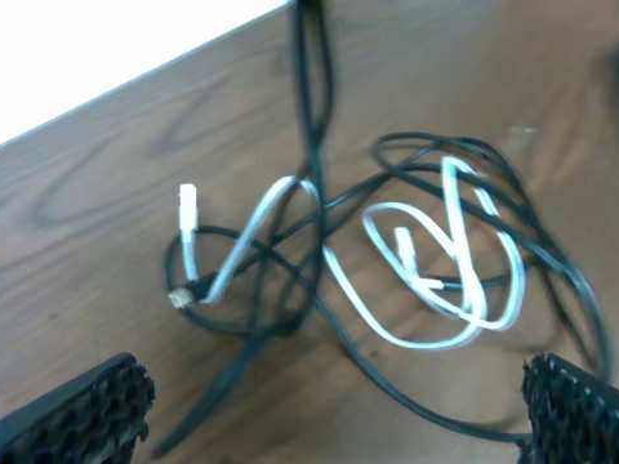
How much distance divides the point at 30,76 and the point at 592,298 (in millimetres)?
454

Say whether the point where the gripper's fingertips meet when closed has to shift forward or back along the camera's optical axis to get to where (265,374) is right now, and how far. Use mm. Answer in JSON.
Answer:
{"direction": "forward", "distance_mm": 144}

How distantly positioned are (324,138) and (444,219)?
0.399 feet

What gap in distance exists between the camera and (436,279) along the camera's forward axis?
0.264 meters

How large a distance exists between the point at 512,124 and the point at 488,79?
63 millimetres

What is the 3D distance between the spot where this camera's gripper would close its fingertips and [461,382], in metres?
0.161

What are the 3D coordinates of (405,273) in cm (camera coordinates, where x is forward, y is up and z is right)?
(26.8, -2.7, 6.2)

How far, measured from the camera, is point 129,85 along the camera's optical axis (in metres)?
0.408

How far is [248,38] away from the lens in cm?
44.3

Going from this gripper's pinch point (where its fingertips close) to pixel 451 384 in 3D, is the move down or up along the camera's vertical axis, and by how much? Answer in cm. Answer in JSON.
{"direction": "down", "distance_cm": 5.1}

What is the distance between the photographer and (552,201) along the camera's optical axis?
291 millimetres

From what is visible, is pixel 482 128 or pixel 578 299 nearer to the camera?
pixel 578 299

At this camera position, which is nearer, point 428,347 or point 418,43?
point 428,347

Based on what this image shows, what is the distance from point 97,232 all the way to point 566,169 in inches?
13.87

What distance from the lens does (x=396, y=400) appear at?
0.224 m

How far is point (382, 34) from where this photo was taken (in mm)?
433

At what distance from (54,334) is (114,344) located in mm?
39

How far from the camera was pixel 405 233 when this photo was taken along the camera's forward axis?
0.286 metres

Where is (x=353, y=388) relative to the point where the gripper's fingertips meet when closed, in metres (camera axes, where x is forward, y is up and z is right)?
(0.135, -0.053, 0.019)

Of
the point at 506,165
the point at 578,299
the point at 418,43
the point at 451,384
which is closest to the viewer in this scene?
the point at 451,384

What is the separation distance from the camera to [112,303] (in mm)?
275

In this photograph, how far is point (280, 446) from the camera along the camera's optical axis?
0.217 meters

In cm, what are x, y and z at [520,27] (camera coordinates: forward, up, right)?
(42.4, 21.6, 22.2)

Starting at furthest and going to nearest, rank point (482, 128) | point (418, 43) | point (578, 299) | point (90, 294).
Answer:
point (418, 43)
point (482, 128)
point (90, 294)
point (578, 299)

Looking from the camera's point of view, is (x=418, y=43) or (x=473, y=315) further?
(x=418, y=43)

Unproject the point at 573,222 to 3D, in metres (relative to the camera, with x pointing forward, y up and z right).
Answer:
(0.279, 0.007, 0.185)
